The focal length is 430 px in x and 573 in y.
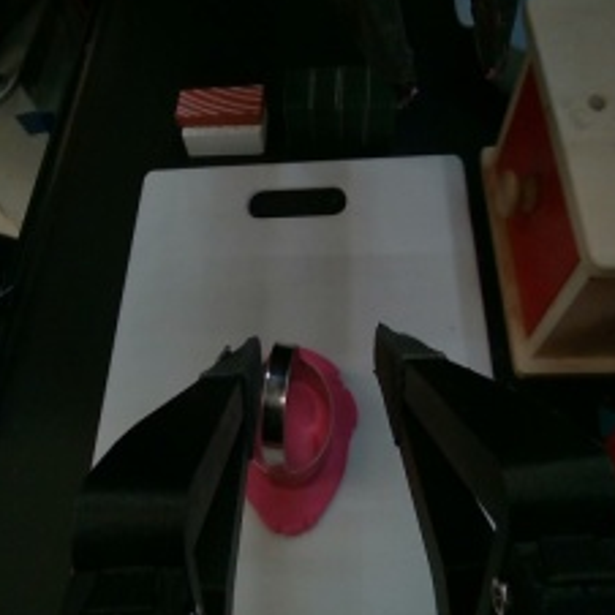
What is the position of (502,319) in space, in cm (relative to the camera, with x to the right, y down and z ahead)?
(13.3, 0.6, 29.4)

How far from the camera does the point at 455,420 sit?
0.289ft

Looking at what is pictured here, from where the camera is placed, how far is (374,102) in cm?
34.3

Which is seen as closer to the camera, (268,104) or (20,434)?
(20,434)

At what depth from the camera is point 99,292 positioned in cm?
32.6

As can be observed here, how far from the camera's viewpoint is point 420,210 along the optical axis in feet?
1.085

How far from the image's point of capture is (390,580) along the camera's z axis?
0.241 m

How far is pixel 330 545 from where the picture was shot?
250 millimetres

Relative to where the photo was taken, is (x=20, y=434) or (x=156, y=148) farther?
(x=156, y=148)

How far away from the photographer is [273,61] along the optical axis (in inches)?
16.01

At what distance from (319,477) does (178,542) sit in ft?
0.638

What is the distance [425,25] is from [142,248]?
0.306 meters

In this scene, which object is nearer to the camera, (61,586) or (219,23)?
(61,586)

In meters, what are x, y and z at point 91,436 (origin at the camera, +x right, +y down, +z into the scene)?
(-0.148, 0.066, 0.285)

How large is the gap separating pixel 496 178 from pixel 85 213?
336mm

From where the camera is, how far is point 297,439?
0.811 ft

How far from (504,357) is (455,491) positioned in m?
0.196
